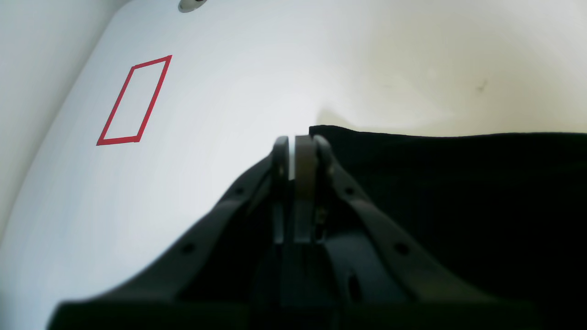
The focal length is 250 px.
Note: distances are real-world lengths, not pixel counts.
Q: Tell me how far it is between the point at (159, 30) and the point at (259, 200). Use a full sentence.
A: From the point at (159, 30) to the point at (259, 200) it is 0.551 metres.
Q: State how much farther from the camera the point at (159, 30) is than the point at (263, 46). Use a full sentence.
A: The point at (159, 30) is farther from the camera than the point at (263, 46) by 0.131 metres.
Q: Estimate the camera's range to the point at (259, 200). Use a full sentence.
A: The camera is separated from the point at (259, 200) by 0.085 metres.
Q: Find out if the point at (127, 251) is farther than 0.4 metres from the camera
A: Nope
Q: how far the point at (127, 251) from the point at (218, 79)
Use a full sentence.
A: Taking depth into account, the point at (127, 251) and the point at (218, 79) are 0.245 metres apart.
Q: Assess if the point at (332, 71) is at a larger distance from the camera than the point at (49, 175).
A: Nope
